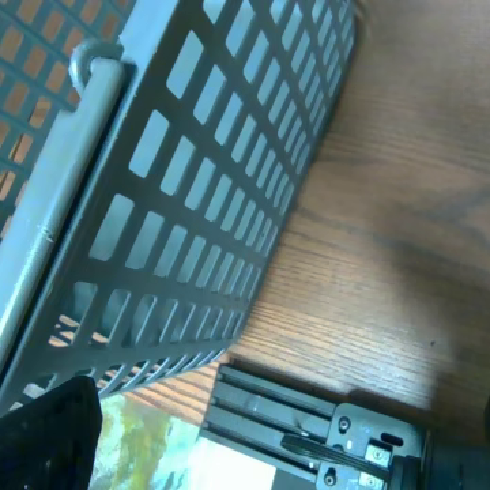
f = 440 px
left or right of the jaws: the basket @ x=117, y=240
Left, judging by the image.
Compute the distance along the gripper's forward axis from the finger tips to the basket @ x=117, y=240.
2.7 inches ahead.
